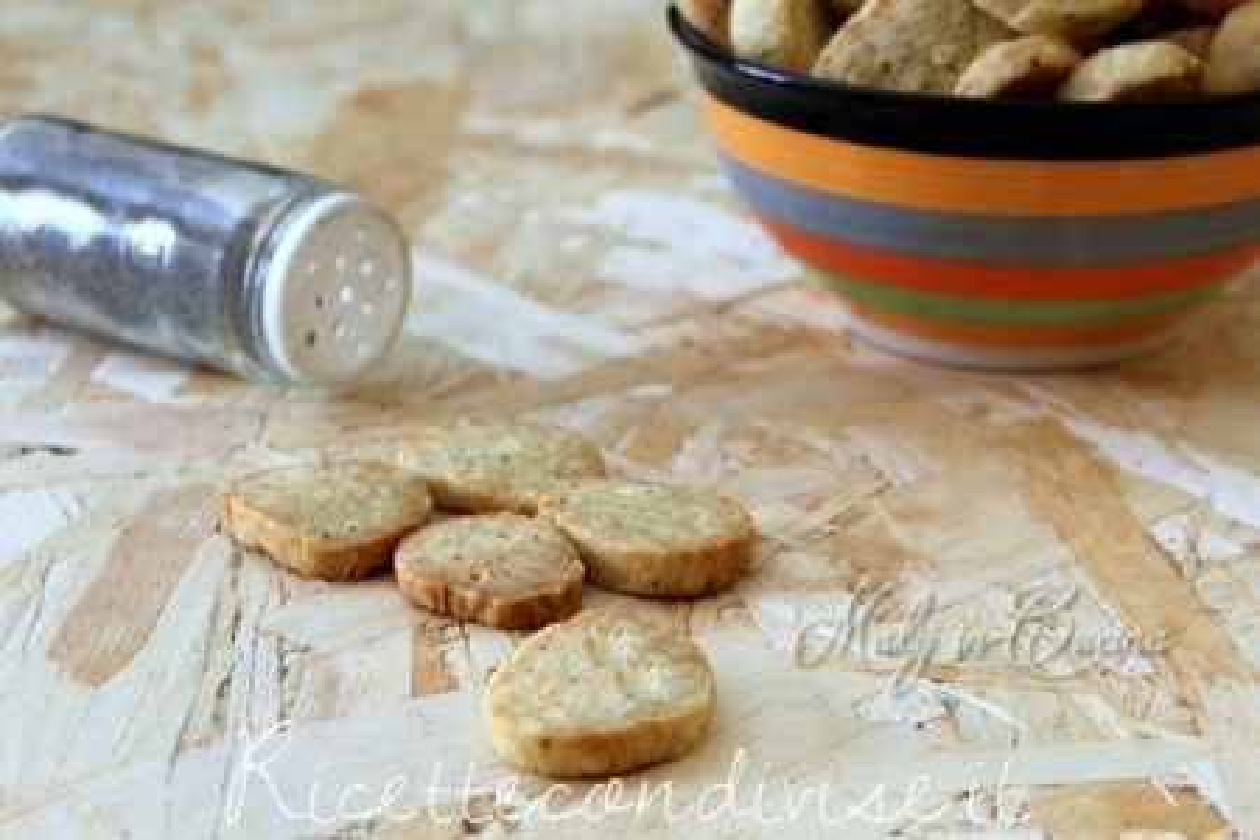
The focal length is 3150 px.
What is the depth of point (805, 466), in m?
0.640
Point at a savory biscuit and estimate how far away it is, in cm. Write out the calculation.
Pixel: (597, 698)
Edges: (483, 712), (715, 681)
Size in pixels = √((715 - 483)² + (712 - 681)²) = 234 px
Physical size ≈ 4.0 cm
Depth = focal length × physical size / size in pixels = 3150 × 4.0 / 234 = 53.8 cm
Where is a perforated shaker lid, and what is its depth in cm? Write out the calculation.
Pixel: (334, 289)
Edges: (312, 385), (357, 194)
Size in pixels = √((357 - 312)² + (385 - 194)²) = 196 px
Physical size ≈ 4.2 cm
Depth = focal length × physical size / size in pixels = 3150 × 4.2 / 196 = 67.5 cm
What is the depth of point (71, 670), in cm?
56.3
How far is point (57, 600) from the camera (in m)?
0.586
